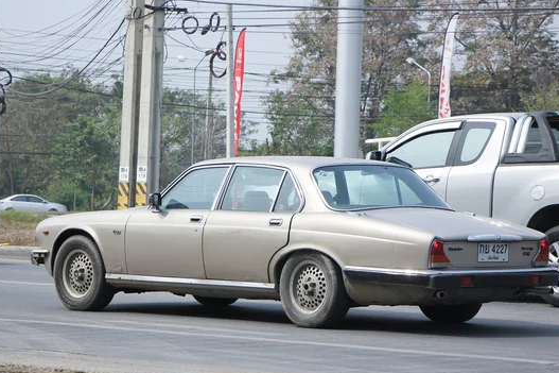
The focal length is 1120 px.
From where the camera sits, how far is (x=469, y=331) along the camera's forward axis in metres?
9.32

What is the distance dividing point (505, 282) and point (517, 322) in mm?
1492

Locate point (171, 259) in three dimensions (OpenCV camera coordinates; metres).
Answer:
(-0.98, 0.66, 10.10)

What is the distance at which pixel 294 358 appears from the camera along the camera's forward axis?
7368 millimetres

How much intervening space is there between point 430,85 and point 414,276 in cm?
5138

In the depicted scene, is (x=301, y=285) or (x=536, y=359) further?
(x=301, y=285)

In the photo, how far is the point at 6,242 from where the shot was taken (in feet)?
82.8

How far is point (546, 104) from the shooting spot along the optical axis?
53.6 meters

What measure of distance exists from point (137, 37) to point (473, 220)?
62.8 ft

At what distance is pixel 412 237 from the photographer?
8571mm

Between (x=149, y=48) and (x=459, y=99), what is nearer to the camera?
(x=149, y=48)

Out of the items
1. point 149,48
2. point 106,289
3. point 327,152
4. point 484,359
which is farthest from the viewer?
point 327,152

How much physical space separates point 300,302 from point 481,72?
178 ft

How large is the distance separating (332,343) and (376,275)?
2.54 feet

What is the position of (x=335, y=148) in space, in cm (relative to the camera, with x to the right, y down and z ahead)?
(118, -80, 2348)

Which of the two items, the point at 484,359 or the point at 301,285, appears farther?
the point at 301,285

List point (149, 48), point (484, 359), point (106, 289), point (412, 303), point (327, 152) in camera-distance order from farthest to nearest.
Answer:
point (327, 152), point (149, 48), point (106, 289), point (412, 303), point (484, 359)

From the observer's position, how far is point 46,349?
7813 millimetres

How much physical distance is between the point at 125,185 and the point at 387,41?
40258mm

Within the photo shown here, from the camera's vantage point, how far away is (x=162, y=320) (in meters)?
9.91

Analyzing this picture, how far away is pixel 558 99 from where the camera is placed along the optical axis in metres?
52.7

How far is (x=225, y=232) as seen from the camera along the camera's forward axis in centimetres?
970

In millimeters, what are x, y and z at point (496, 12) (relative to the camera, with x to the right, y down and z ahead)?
(11252, -9002, 57845)
